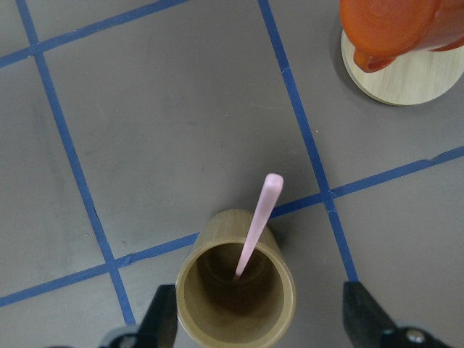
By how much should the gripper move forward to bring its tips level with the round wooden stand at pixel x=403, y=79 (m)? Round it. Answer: About 0.18 metres
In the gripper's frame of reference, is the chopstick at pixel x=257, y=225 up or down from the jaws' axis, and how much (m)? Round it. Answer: Up: 0.03 metres
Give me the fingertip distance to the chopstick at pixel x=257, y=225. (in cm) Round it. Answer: About 4 centimetres
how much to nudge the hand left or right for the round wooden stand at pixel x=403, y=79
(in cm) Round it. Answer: Right: 15 centimetres
